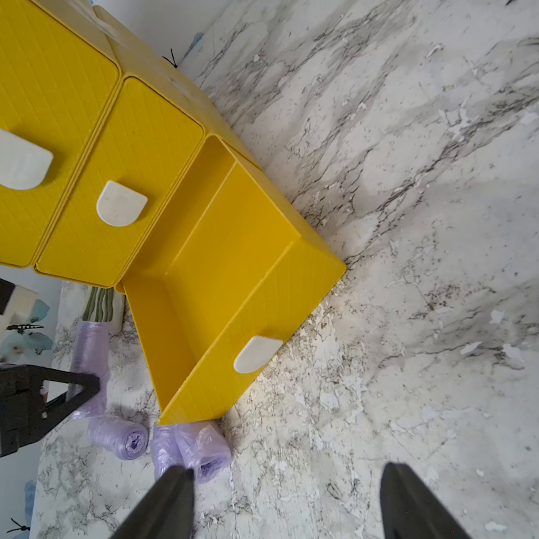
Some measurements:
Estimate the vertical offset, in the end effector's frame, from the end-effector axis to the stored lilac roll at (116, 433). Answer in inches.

Go 8.4 in down.

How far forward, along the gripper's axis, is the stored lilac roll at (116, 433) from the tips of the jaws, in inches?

Approx. 8.3 in.

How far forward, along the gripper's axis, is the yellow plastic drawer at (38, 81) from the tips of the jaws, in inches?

Approx. 7.4 in.

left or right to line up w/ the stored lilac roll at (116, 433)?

That's left.

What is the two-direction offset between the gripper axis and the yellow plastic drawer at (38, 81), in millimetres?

Go 157 mm left and 105 mm up.

